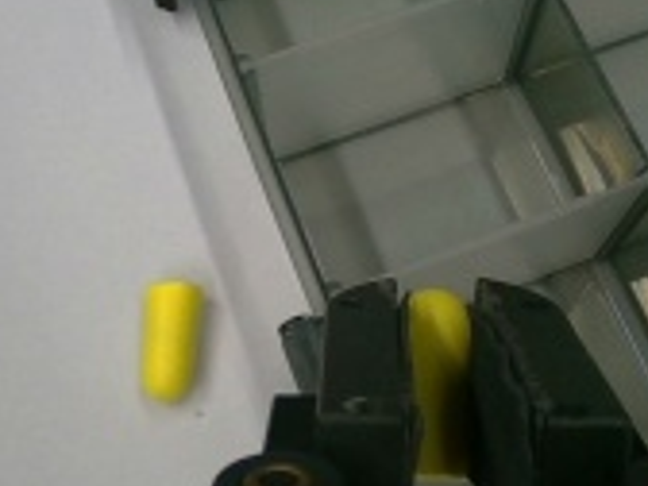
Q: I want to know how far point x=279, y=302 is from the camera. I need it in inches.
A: approx. 7.4 inches
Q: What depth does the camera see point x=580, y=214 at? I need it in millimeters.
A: approx. 149 millimeters
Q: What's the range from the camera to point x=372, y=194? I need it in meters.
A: approx. 0.194 meters
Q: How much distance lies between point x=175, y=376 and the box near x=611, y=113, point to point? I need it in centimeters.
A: approx. 10.0 centimeters
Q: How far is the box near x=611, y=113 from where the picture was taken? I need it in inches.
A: approx. 6.2 inches
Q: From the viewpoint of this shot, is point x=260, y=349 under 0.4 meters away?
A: yes
